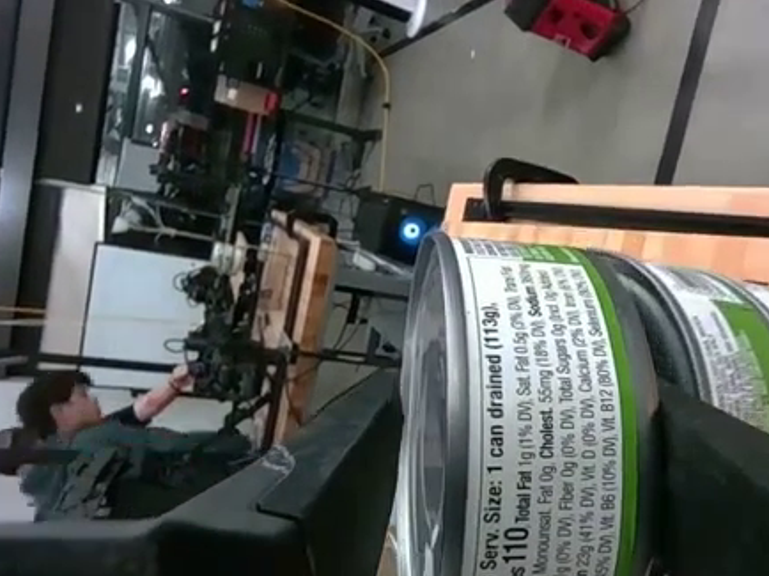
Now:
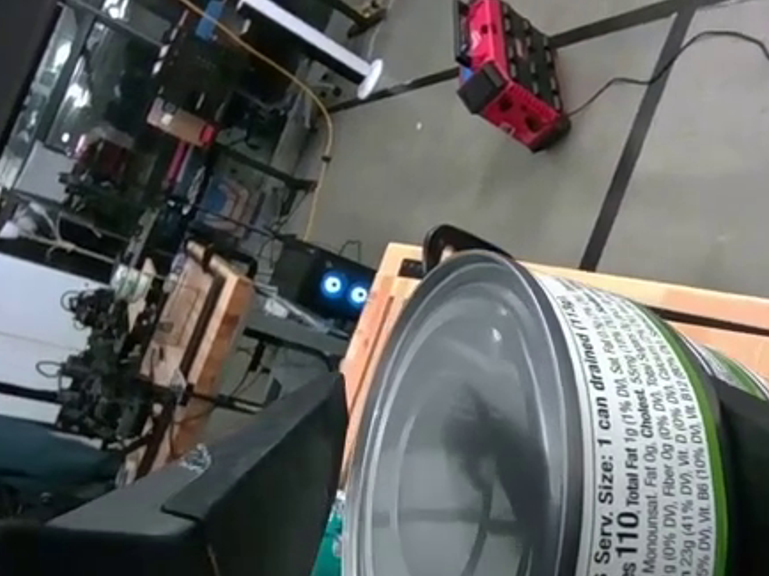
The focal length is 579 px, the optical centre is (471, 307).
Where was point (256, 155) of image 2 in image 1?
[320, 113]
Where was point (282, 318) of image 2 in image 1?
[369, 270]
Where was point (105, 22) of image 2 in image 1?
[160, 9]
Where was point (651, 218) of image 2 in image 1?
[728, 112]
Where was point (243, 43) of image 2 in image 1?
[288, 3]
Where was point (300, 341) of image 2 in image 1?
[388, 290]
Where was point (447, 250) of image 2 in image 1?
[507, 184]
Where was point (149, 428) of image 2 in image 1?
[267, 387]
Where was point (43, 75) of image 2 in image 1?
[118, 73]
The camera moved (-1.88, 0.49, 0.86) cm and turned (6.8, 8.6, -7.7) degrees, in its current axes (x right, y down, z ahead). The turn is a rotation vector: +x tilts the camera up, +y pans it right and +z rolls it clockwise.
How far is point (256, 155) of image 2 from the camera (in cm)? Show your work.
In image 1: (320, 113)
Lens distortion: small
With the camera's turn undone = (320, 113) rotated by (-6.8, -8.6, 7.7) degrees = (254, 155)
Shift in x = 254 − 256 = -2 px, too small to triangulate
Depth ≈ 431.9 cm
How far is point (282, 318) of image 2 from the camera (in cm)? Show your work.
In image 1: (369, 270)
Lens distortion: small
With the camera's turn undone = (369, 270) rotated by (-6.8, -8.6, 7.7) degrees = (278, 319)
Shift in x = 278 − 282 = -4 px, too small to triangulate
Depth ≈ 202.9 cm
